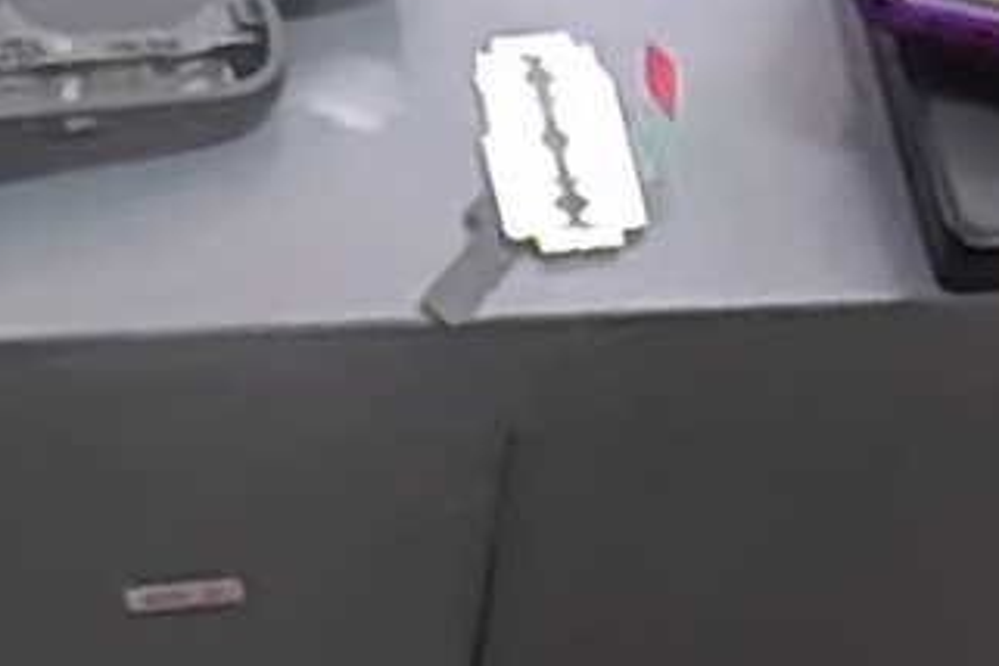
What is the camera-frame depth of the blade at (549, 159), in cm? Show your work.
Opposite edges: (561, 32), (561, 260)
Physical span across the view ≈ 3.5 cm
Span in pixels = 260 − 32 = 228 px
Focal length ≈ 2370 px
Depth = focal length × physical span ÷ span in pixels = 2370 × 3.5 ÷ 228 = 36.4 cm
